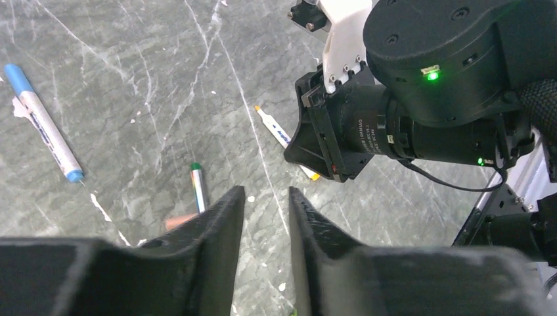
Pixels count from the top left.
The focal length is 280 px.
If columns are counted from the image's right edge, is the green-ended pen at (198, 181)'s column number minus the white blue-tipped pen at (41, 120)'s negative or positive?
negative

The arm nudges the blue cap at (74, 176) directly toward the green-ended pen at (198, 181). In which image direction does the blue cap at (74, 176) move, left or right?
right

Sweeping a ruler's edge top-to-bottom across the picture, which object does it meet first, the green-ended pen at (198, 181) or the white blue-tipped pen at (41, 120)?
the white blue-tipped pen

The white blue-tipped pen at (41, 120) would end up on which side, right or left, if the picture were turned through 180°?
right

